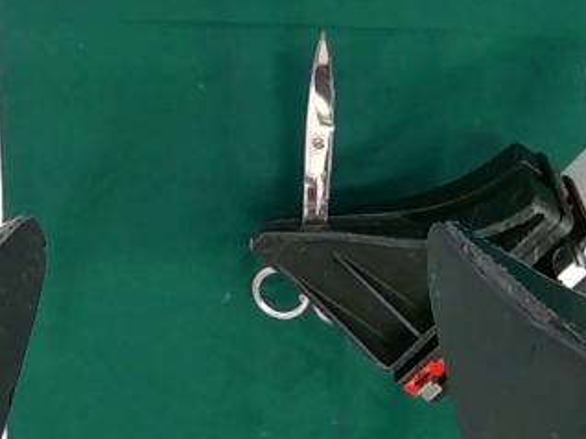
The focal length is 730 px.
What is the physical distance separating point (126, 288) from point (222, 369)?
0.219 ft

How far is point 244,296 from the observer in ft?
1.173

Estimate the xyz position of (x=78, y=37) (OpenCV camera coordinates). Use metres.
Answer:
(-0.090, -0.076, 0.294)

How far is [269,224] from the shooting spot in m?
0.324

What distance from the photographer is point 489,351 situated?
0.113m

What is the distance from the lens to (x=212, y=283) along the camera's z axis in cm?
35.1

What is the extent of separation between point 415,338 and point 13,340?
8.30 inches

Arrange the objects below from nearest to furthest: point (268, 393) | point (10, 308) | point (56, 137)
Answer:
point (10, 308) < point (56, 137) < point (268, 393)

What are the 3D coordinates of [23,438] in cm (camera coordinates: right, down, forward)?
(-13.1, 10.5, 35.4)

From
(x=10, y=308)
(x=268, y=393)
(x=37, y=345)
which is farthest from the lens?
(x=268, y=393)

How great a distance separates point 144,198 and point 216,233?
3.8 cm

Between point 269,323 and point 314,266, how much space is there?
6.7cm

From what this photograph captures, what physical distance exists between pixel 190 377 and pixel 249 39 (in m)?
0.168

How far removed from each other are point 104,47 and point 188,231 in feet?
0.305

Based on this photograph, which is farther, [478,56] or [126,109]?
[478,56]

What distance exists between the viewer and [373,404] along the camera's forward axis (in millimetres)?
402

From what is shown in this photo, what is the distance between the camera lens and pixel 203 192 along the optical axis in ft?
1.093

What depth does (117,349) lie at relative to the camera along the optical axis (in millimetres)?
350

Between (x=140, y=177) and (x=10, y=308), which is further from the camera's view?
(x=140, y=177)

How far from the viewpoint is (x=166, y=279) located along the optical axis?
34.4 centimetres

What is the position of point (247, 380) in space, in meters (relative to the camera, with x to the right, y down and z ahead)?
(-0.023, 0.081, 0.375)

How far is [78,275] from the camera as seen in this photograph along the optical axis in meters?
0.332

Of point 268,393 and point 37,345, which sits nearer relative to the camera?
point 37,345
